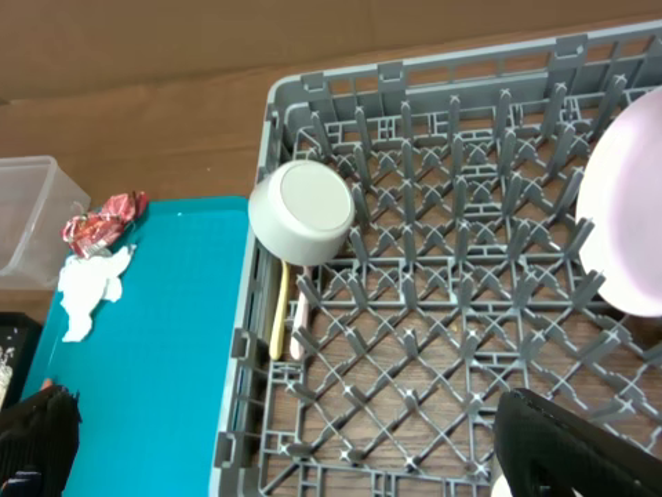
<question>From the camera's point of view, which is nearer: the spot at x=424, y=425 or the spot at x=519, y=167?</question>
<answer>the spot at x=424, y=425</answer>
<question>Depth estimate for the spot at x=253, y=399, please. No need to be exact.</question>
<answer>approximately 17 in</answer>
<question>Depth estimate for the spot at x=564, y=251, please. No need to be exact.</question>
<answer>approximately 19 in</answer>
